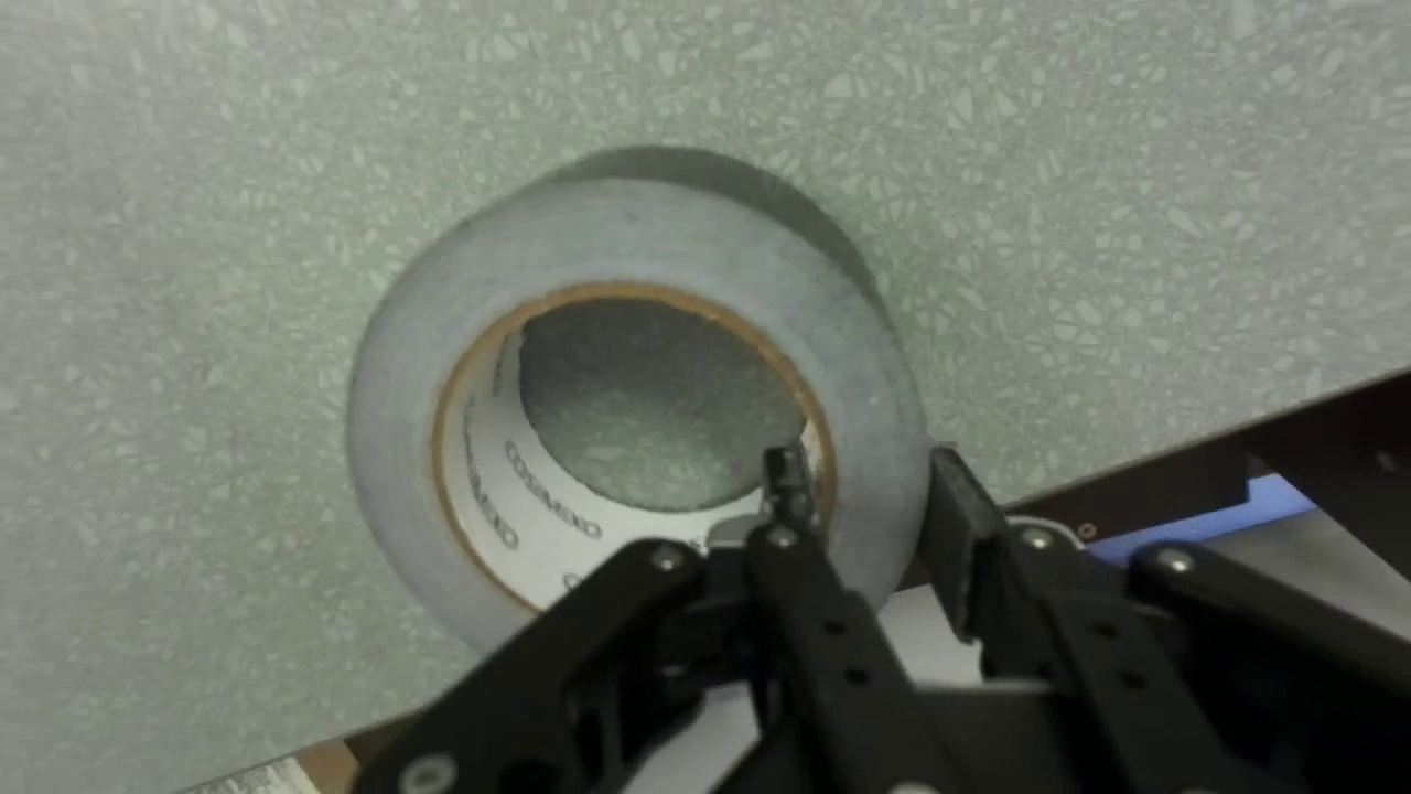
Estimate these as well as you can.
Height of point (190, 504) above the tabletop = 0 mm
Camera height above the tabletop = 193 mm
